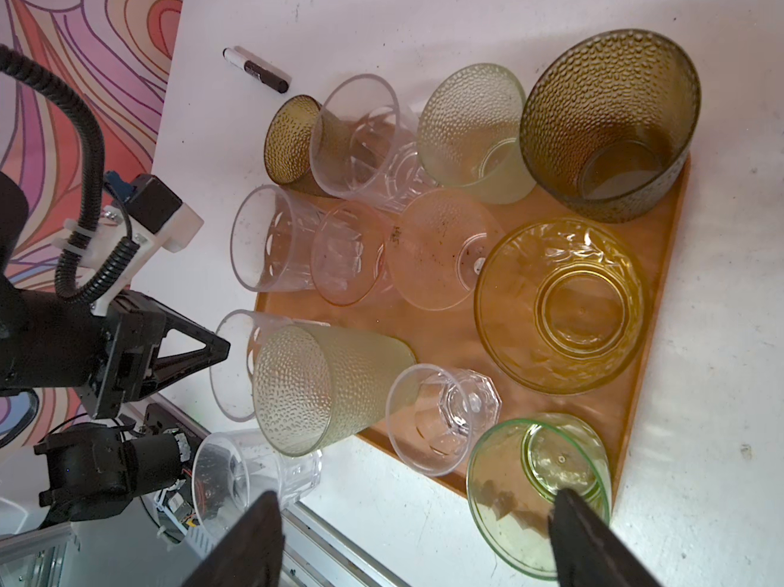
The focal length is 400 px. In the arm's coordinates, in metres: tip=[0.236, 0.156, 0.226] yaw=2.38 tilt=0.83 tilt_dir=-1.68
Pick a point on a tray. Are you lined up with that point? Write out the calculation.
Tray: pixel (439, 336)
Spot straight below the gripper: (576, 408)
Gap right in the picture ≈ -0.104 m
Gap up in the picture ≈ 0.047 m
Picture right, in the arm's axes = (cos(yaw), sin(yaw)) = (cos(2.38), sin(2.38)) = (-0.724, 0.690)
Picture up, in the arm's axes = (-sin(yaw), cos(yaw)) = (-0.690, -0.724)
Move = gap right × picture right + gap up × picture up = -0.104 × (-0.724, 0.690) + 0.047 × (-0.690, -0.724) = (0.043, -0.106) m
Target = tip + move = (0.236, 0.156) + (0.043, -0.106) = (0.279, 0.050) m
Length of the move = √(0.043² + (-0.106)²) = 0.114 m
Lined up (within 0.02 m)? 0.114 ≥ 0.02, so no
